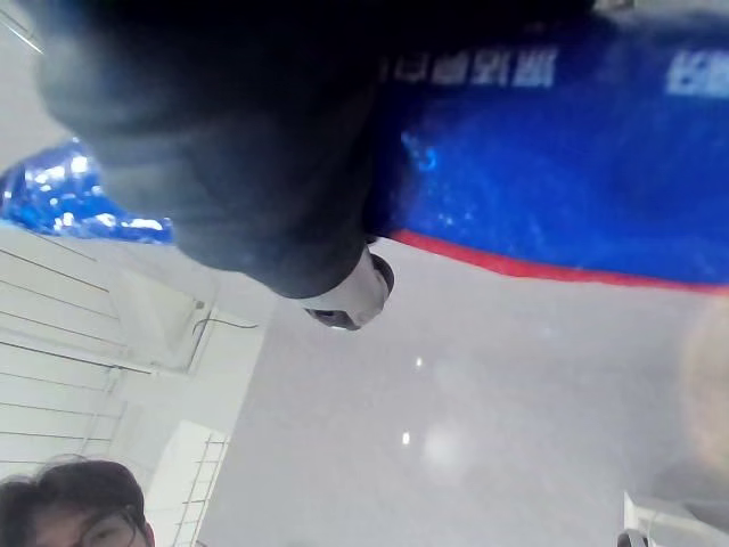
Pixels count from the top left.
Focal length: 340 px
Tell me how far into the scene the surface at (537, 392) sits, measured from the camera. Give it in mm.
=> 1097 millimeters
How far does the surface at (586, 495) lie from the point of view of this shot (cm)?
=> 103.2 centimeters
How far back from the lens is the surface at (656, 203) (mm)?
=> 65 millimeters
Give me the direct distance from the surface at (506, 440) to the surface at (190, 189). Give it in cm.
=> 128.4 centimeters
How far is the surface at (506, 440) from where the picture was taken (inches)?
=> 43.8 inches
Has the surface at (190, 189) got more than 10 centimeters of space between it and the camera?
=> no
